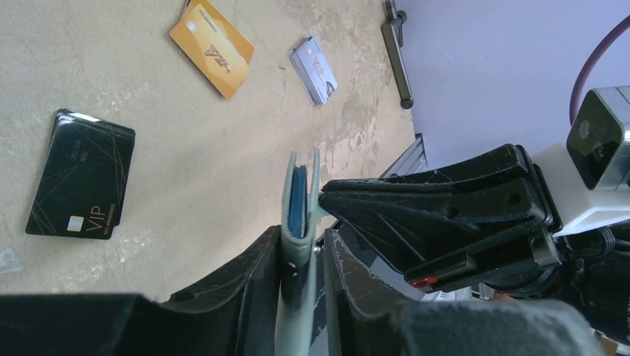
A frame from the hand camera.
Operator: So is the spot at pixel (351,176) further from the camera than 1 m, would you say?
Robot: No.
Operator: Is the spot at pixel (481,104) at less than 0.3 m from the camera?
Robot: No.
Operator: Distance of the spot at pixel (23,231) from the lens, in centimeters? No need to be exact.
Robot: 22
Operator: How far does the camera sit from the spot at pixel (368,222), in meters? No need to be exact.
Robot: 0.21
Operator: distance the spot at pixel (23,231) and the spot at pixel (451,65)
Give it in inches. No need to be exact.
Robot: 30
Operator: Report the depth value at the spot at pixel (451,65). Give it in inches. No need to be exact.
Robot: 28
